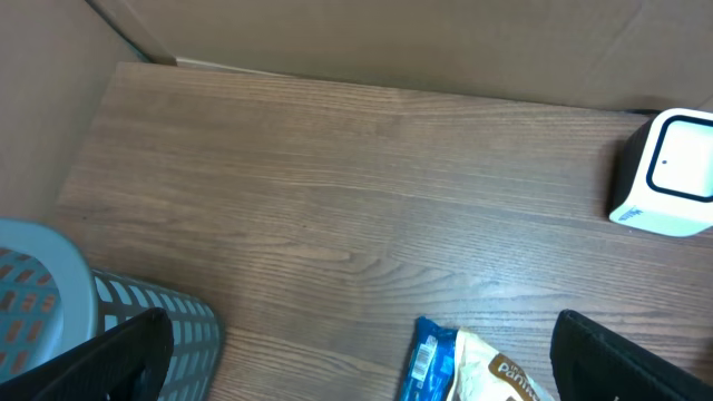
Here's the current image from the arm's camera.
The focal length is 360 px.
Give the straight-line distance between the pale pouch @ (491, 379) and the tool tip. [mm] Approximately 359mm.
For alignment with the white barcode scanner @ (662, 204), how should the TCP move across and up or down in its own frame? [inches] It's 13.0in right and 4.0in down.
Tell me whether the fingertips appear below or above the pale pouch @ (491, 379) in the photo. The fingertips appear above the pale pouch @ (491, 379) in the photo.
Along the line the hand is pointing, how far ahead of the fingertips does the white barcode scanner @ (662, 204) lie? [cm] The white barcode scanner @ (662, 204) is 27.8cm ahead.
